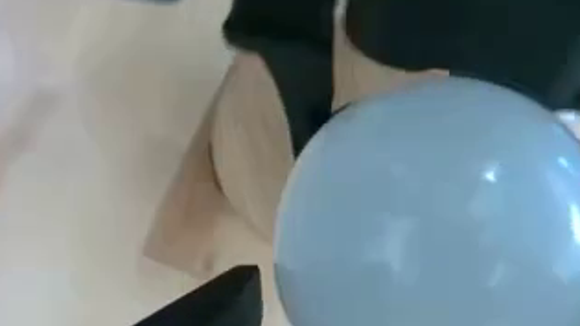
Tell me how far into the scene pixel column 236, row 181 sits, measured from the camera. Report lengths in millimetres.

414 mm

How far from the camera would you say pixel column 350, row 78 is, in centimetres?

18.1 cm

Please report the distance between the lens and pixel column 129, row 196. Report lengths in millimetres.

395 mm

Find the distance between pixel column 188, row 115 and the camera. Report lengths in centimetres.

40.8 cm

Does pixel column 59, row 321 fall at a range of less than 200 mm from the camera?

No

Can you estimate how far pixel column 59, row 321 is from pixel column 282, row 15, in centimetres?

28.5 cm

